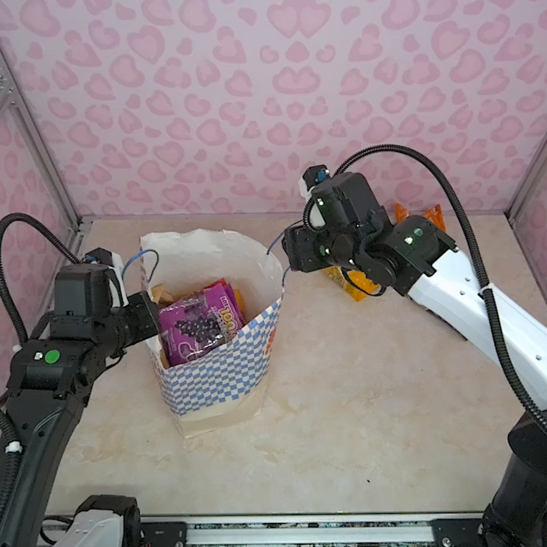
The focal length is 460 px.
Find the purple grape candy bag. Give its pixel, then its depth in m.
(188, 328), 0.796 m
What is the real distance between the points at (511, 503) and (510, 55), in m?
0.838
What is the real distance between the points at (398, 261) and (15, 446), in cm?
42.0
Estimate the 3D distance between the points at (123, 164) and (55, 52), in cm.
28.7
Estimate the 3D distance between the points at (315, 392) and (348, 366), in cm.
9.3
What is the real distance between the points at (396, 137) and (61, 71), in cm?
74.8
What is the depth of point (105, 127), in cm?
105.2
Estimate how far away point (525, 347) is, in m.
0.461
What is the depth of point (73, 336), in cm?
53.7
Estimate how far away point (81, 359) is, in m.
0.492
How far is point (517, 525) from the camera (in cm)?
62.3
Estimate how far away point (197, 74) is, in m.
0.966
